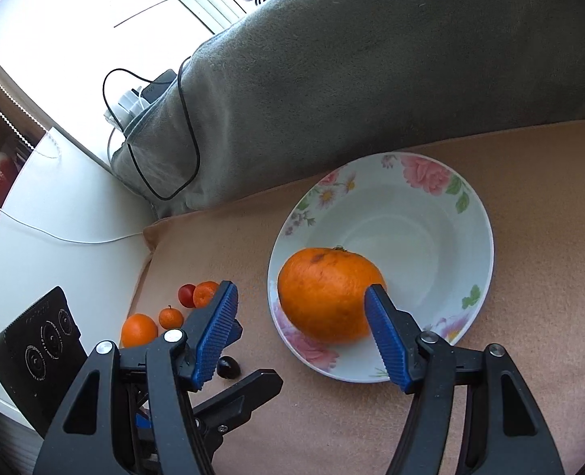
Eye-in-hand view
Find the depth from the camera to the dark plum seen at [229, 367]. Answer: 22 centimeters
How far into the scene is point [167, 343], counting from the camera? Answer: 7 centimeters
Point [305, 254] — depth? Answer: 16 centimeters
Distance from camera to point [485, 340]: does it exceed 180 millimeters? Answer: No
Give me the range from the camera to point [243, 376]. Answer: 22 centimeters
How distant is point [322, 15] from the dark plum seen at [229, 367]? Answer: 30 centimeters
